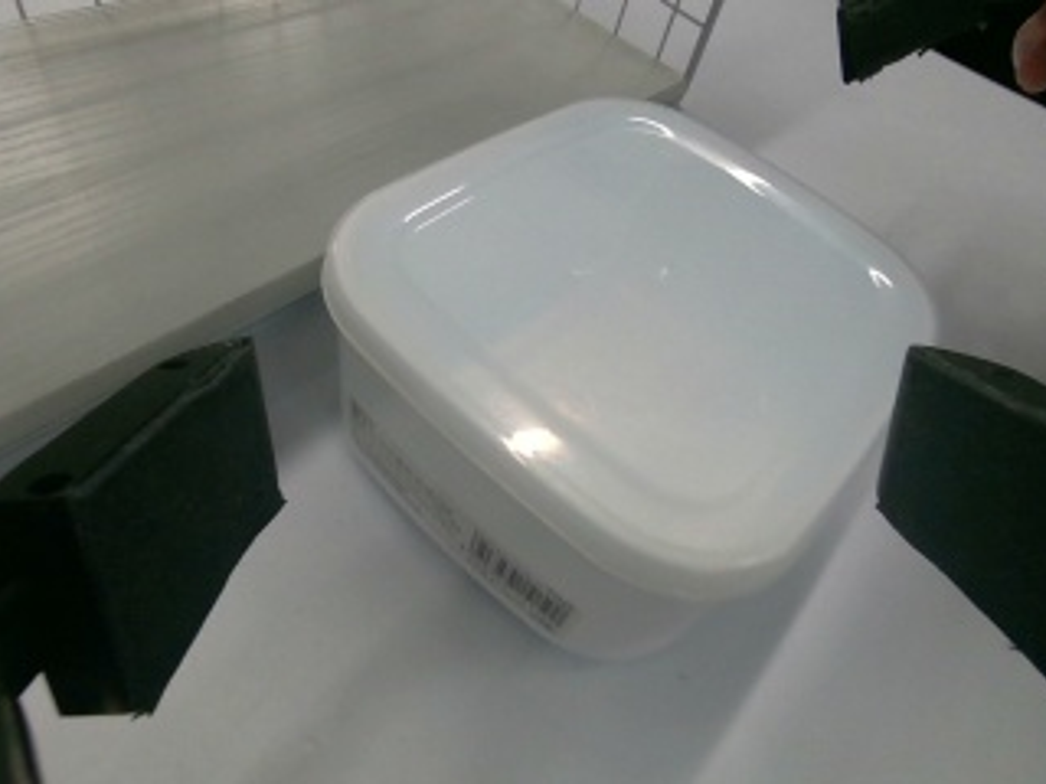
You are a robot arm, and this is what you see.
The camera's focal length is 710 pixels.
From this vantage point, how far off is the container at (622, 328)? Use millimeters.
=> Around 144 mm.
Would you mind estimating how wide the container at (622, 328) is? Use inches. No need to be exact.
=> Around 4 in.
